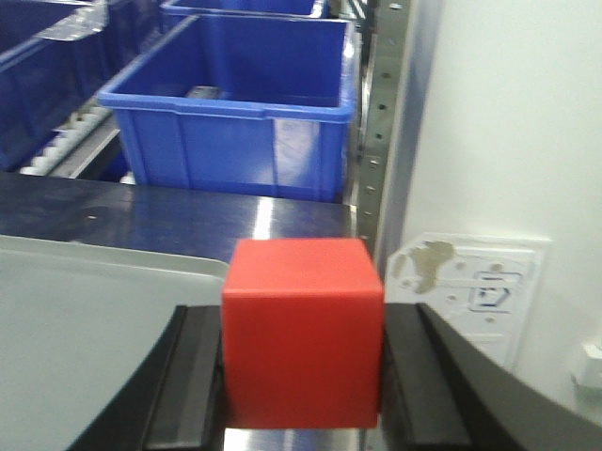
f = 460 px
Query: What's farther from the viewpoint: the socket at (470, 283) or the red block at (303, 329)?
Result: The socket.
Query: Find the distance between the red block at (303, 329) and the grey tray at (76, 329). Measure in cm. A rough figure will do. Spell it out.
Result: Forty centimetres.
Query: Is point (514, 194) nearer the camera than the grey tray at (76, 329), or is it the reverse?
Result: The grey tray at (76, 329).
